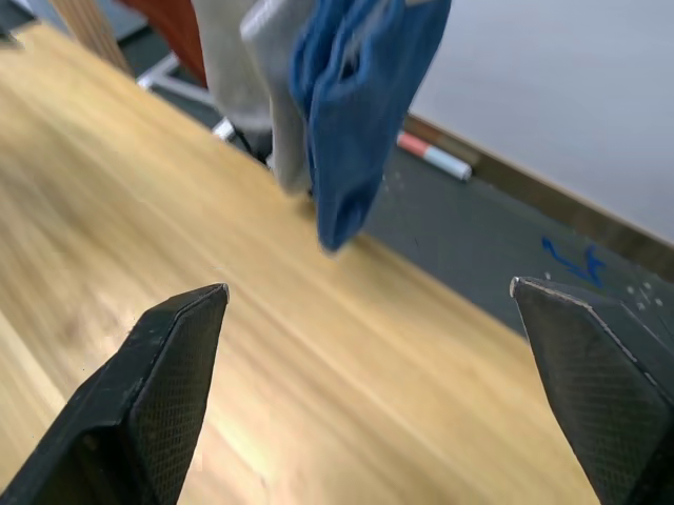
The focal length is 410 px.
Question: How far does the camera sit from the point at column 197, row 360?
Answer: 81 millimeters

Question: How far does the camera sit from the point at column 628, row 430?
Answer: 63 millimeters

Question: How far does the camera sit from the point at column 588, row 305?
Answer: 75 millimeters

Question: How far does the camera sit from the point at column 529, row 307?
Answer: 99 millimeters

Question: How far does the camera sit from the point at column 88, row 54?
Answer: 499 millimeters

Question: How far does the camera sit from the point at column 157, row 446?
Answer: 64 millimeters

